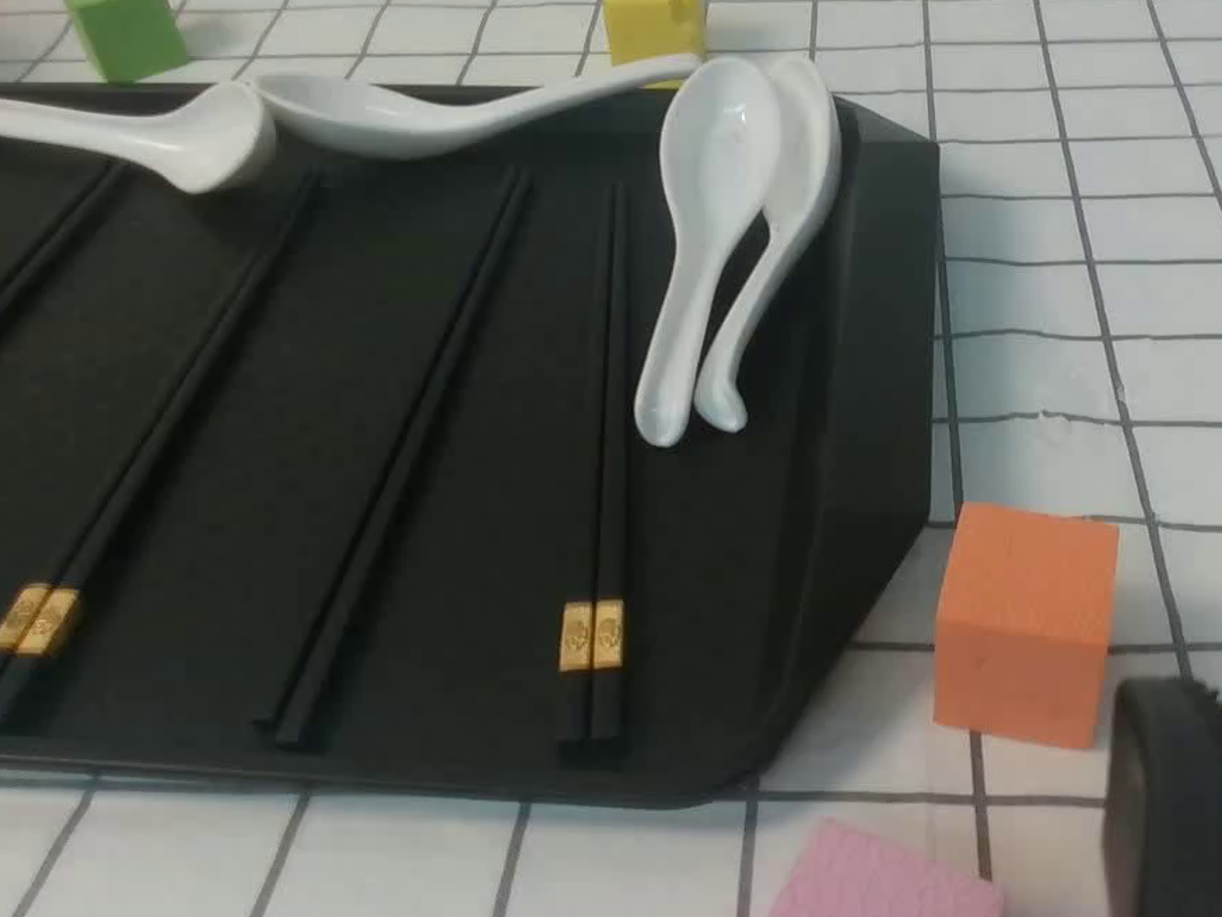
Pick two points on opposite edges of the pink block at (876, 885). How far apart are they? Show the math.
Actual span ≈ 3.7 cm
Edges: (784, 885), (995, 885)
Span in pixels = 995 − 784 = 211 px
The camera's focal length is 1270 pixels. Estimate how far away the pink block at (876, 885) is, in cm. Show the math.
Distance from the camera = focal length × actual span ÷ span in pixels = 1270 × 3.7 ÷ 211 = 22.3 cm
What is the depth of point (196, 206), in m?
0.47
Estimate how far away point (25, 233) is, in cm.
46.7
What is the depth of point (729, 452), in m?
0.35
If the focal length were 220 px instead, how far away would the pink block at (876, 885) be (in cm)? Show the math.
Distance from the camera = focal length × actual span ÷ span in pixels = 220 × 3.7 ÷ 211 = 3.9 cm
